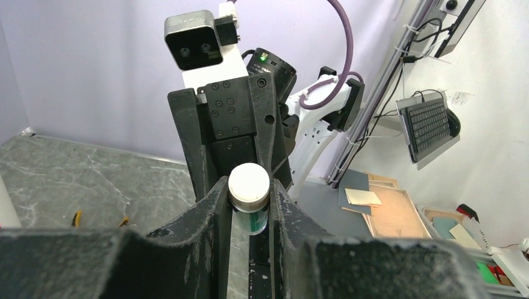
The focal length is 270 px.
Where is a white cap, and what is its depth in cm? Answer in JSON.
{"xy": [248, 180], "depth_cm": 12.0}
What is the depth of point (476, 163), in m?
1.260
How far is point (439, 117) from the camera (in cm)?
84.5
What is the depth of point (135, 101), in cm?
80.4
